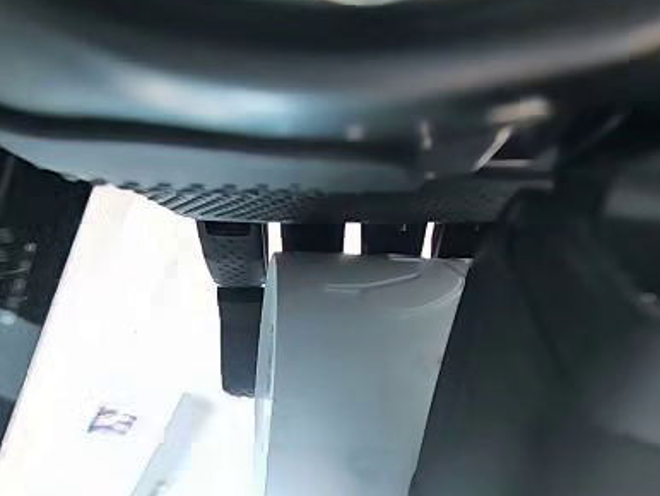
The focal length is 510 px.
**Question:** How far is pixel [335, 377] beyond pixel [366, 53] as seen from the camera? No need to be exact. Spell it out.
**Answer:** four centimetres

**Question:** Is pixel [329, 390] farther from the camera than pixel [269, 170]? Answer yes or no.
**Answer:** yes

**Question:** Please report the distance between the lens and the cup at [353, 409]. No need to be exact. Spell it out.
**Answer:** nine centimetres

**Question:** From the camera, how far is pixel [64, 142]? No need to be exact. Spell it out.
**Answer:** six centimetres

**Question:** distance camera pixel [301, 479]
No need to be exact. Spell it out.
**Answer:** nine centimetres

